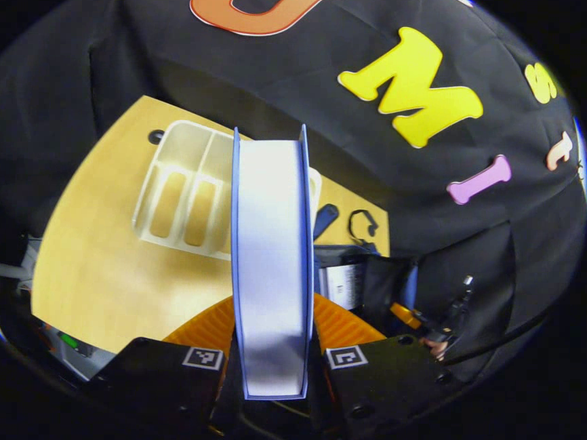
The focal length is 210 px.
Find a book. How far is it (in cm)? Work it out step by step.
Position in the image: (270, 255)
Endpoints: (232, 265), (313, 262)
Span in the image = sqrt((313 - 232)^2 + (265 - 262)^2) = 81 px
Real span: about 4.1 cm
Depth = focal length * real span / span in the image = 210 * 4.1 / 81 = 10.6 cm
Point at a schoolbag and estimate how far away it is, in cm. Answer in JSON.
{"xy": [379, 276], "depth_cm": 50.9}
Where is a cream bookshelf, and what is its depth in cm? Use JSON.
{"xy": [182, 191], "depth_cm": 46.8}
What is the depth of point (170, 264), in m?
0.400
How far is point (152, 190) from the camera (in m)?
0.424
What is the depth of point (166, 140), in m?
0.339
